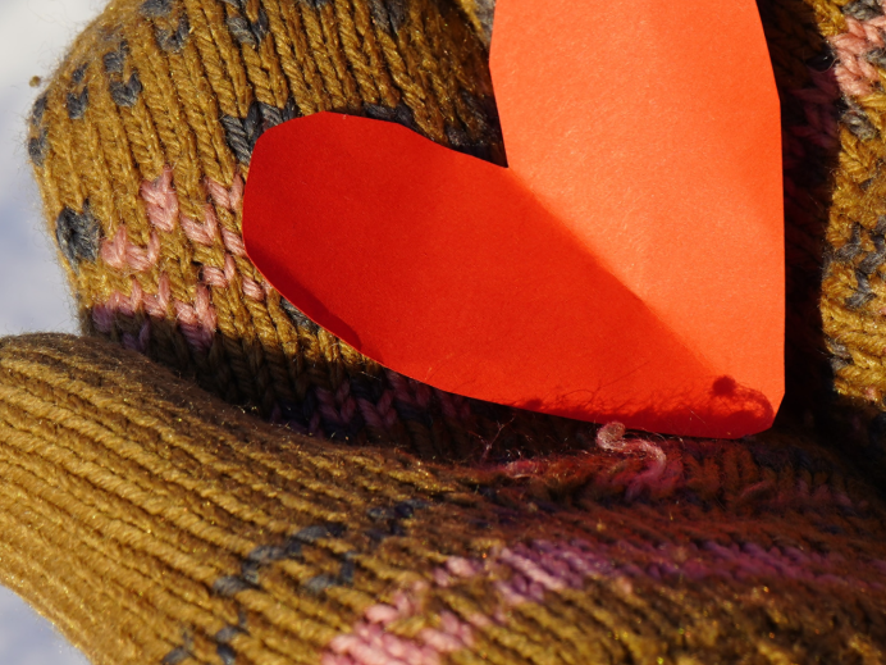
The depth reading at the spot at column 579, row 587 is 241 mm.
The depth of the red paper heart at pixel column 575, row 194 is 294 mm.
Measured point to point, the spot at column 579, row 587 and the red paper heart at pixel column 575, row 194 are 69 mm apart.
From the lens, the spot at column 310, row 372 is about 293 mm away.
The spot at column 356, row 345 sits 290 mm from the camera.
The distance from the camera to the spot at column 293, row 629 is 244 mm.
